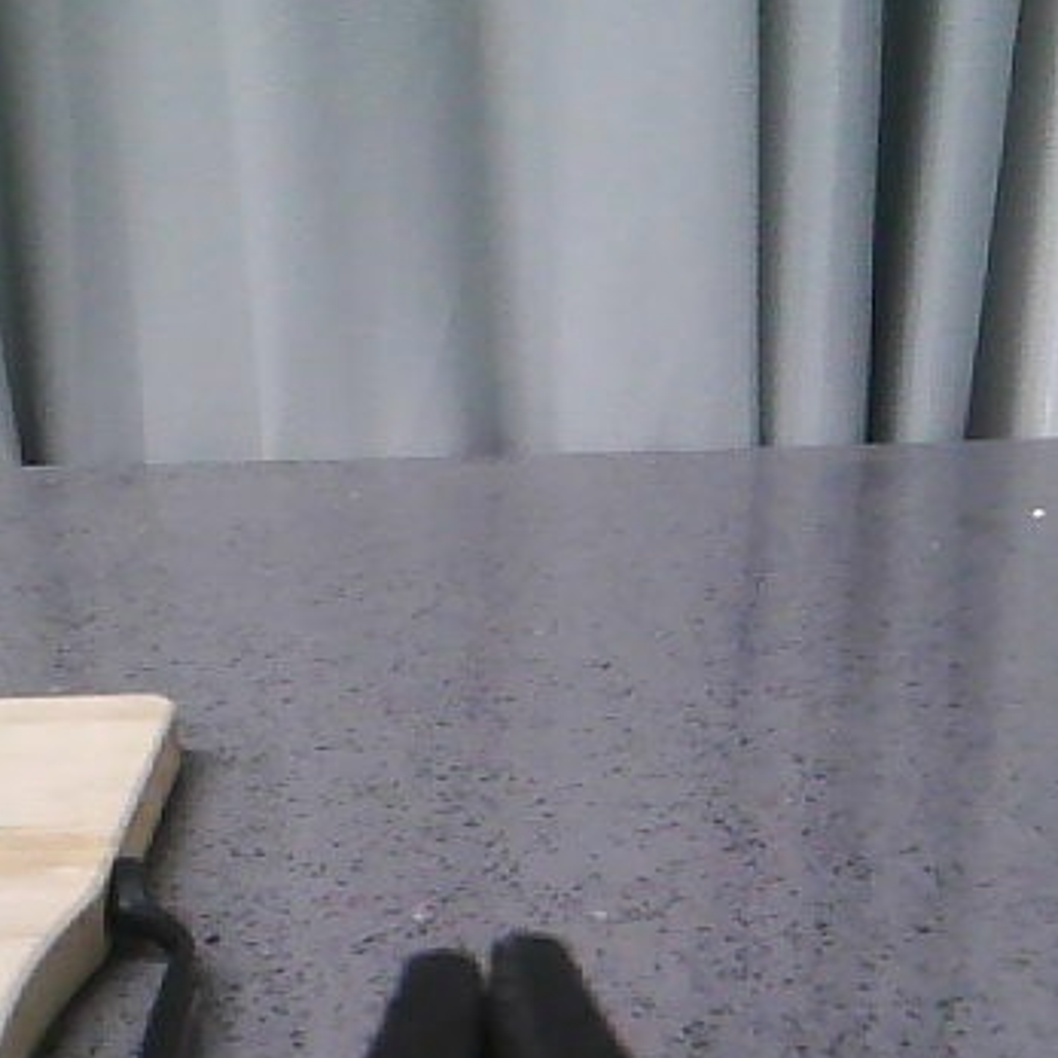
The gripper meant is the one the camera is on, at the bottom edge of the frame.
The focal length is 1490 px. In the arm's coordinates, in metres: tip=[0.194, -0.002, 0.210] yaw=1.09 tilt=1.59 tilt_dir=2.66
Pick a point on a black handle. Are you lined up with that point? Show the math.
Black handle: at (160, 1053)
Spot straight below the gripper: below the picture
Gap right in the picture ≈ -0.063 m
Gap up in the picture ≈ 0.121 m
Picture right, in the arm's axes = (cos(yaw), sin(yaw)) = (cos(1.09), sin(1.09)) = (0.462, 0.887)
Picture up, in the arm's axes = (-sin(yaw), cos(yaw)) = (-0.887, 0.462)
Move = gap right * picture right + gap up * picture up = -0.063 * (0.462, 0.887) + 0.121 * (-0.887, 0.462) = (-0.136, 0.000) m
Target = tip + move = (0.194, -0.002) + (-0.136, 0.000) = (0.058, -0.002) m
Distance to move = sqrt((-0.136)^2 + 0.000^2) = 0.136 m
Lined up (within 0.02 m)? 0.136 >= 0.02, so no
